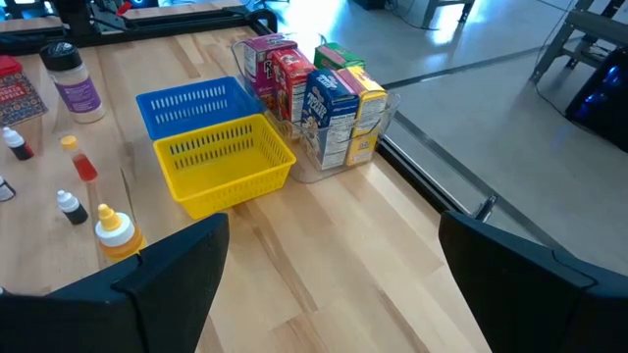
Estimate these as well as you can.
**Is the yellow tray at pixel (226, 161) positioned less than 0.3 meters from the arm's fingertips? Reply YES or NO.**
NO.

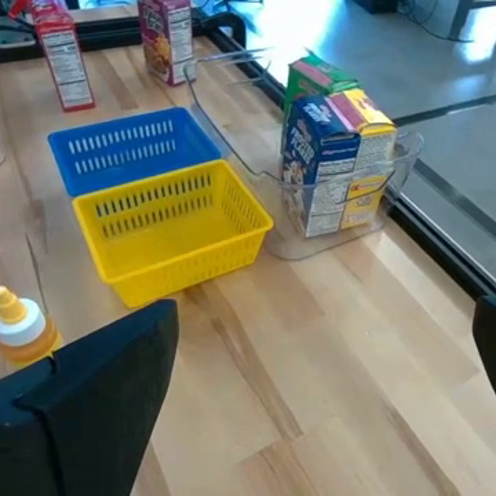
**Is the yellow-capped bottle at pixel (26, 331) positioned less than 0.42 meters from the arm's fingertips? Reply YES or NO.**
YES.

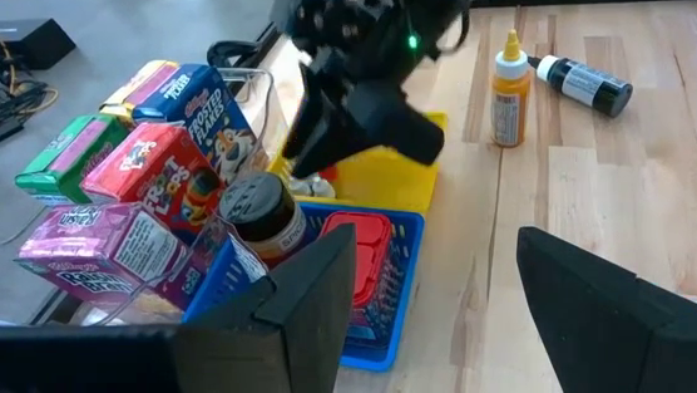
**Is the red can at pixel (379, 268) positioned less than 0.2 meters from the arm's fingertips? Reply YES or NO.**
YES.

